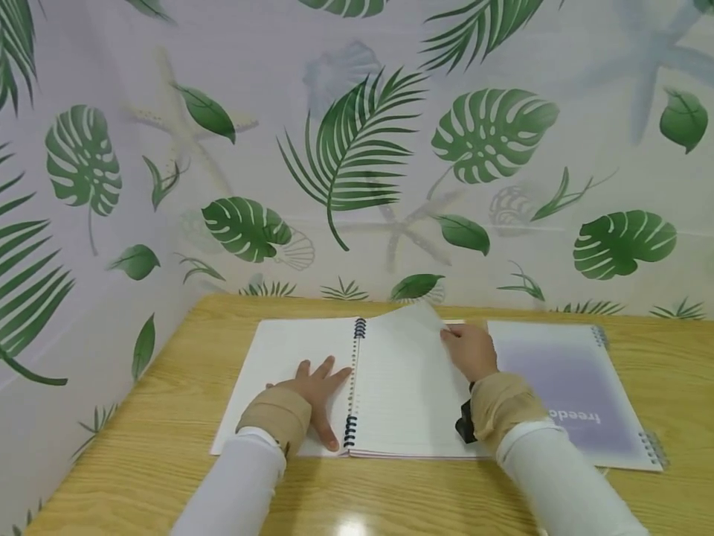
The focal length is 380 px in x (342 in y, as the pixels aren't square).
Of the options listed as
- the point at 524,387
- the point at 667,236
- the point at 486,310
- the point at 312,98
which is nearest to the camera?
the point at 524,387

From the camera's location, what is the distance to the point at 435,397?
1.761 ft

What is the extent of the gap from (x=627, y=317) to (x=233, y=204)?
706 millimetres

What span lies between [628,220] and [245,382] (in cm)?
62.2

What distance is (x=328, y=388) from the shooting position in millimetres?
534

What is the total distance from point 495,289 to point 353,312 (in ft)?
0.87

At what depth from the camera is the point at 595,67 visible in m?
0.41

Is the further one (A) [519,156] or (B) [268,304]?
(B) [268,304]

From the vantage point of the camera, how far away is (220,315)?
0.73 meters

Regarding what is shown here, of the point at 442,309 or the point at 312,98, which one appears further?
the point at 442,309

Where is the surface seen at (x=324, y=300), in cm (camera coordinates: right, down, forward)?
(-6.2, 7.0, 74.5)

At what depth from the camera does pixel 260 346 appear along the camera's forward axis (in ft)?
2.13

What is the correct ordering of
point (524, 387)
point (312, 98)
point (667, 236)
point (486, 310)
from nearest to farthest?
point (524, 387), point (312, 98), point (667, 236), point (486, 310)

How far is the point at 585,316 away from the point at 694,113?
1.252ft

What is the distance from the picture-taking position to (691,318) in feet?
2.10

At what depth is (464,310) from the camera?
0.70 metres

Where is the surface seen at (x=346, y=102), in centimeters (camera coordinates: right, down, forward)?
(-1.2, -22.4, 47.0)

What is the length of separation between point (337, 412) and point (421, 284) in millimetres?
272

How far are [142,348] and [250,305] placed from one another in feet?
0.64

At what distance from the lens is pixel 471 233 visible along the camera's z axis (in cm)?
57.4

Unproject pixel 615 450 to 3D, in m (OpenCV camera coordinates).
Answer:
(0.321, 0.252, 0.461)

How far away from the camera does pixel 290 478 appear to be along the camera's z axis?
0.47 meters

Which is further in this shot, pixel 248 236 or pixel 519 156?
pixel 248 236
